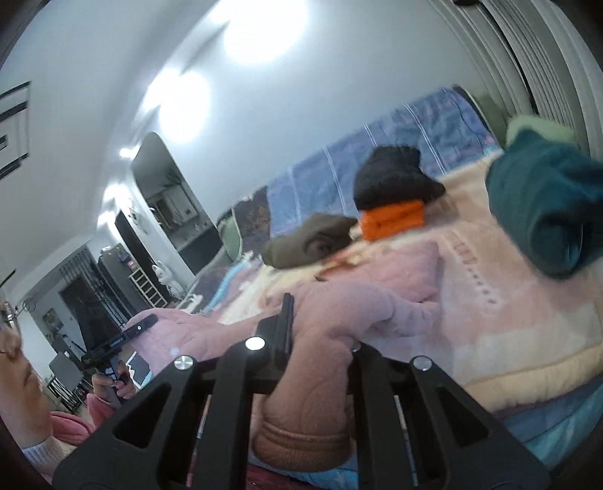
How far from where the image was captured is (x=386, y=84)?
3.792 feet

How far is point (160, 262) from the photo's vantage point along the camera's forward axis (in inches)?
145.68

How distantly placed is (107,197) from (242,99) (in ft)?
11.994

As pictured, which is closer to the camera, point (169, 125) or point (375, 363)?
point (375, 363)

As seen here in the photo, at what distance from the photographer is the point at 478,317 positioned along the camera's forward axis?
0.811 feet

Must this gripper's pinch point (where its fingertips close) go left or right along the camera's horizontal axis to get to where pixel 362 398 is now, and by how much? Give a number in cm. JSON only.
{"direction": "right", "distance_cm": 1.8}

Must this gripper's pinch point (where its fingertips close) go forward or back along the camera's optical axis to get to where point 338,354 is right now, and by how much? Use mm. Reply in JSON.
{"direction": "back", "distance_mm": 52}

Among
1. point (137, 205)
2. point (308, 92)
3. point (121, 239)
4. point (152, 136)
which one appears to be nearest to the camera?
point (308, 92)

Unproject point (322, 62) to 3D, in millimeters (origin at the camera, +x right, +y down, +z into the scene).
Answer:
(161, -1243, 1238)

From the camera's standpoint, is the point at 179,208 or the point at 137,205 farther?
the point at 179,208

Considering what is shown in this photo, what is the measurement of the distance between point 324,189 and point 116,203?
4406 mm

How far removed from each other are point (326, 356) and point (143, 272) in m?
5.560

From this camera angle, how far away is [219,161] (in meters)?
2.005

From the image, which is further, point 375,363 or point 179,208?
point 179,208

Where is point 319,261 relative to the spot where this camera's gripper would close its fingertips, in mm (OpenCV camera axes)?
(70, 30, 660)

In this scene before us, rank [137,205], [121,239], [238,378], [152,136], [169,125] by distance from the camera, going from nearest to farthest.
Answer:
[238,378] → [169,125] → [152,136] → [137,205] → [121,239]

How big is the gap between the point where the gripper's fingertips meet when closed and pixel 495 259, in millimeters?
388

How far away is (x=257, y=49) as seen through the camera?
133.4cm

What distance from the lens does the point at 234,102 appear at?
165.0 centimetres

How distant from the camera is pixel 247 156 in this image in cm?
184.7

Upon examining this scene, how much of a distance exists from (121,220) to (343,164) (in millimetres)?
4639

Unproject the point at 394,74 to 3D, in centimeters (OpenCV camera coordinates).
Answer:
(61.4, -106.9, 110.2)

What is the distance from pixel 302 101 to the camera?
143.8cm

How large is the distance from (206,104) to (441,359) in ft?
7.703

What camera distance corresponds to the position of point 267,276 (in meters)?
1.070

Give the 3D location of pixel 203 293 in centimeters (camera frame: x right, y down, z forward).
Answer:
(-57.1, 30.9, 127.6)

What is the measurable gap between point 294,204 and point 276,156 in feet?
1.560
